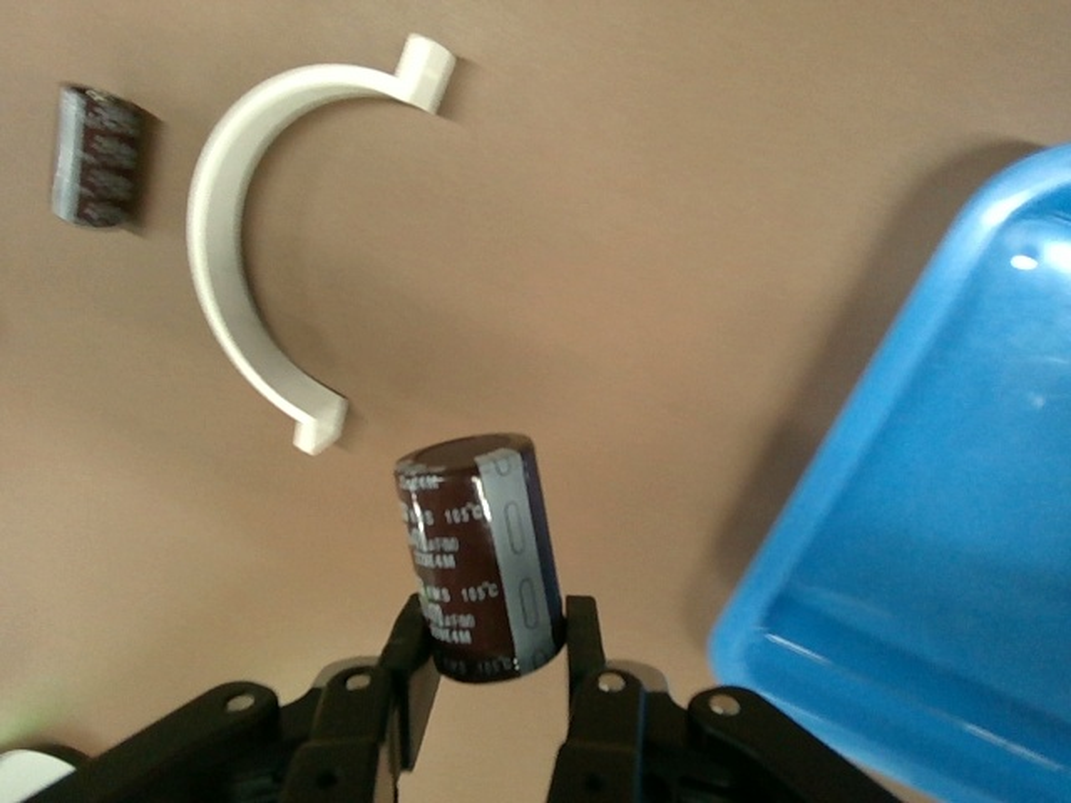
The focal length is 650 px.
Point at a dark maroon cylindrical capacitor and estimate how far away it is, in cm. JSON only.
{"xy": [471, 494], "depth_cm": 12.1}
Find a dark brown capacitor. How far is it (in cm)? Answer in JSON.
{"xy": [102, 126], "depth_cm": 30.1}
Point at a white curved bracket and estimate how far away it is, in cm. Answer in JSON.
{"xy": [273, 104], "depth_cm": 27.7}
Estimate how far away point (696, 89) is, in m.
0.253
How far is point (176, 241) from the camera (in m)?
0.337
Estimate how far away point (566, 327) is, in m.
0.297
